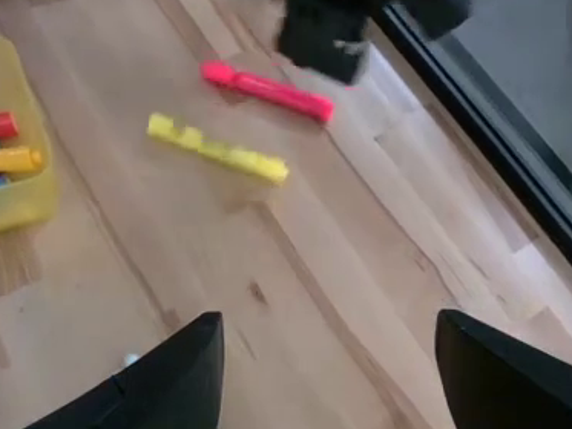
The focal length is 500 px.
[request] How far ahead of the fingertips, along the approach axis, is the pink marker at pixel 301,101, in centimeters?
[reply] Around 39 cm.
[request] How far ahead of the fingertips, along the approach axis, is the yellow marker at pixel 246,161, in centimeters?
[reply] Around 34 cm.
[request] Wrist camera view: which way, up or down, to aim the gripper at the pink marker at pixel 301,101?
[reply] Up.
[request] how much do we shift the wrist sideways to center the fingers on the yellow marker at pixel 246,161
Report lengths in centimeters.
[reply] 5 cm left.
